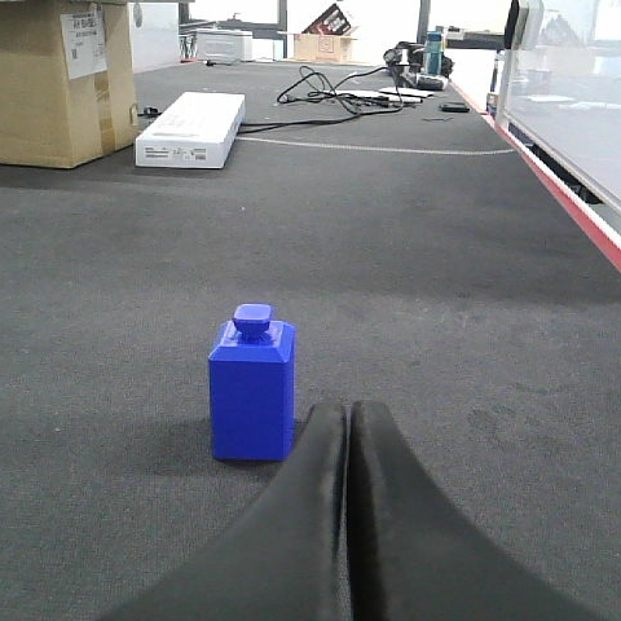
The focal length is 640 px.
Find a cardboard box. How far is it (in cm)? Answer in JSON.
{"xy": [26, 76], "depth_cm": 96.1}
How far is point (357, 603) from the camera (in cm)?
8.6
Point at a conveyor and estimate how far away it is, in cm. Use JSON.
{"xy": [493, 324], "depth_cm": 57.9}
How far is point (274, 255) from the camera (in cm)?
71.8
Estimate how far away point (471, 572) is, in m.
0.070
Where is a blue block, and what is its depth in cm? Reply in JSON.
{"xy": [254, 387], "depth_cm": 36.7}
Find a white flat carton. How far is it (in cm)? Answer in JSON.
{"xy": [189, 131], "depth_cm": 111.9}
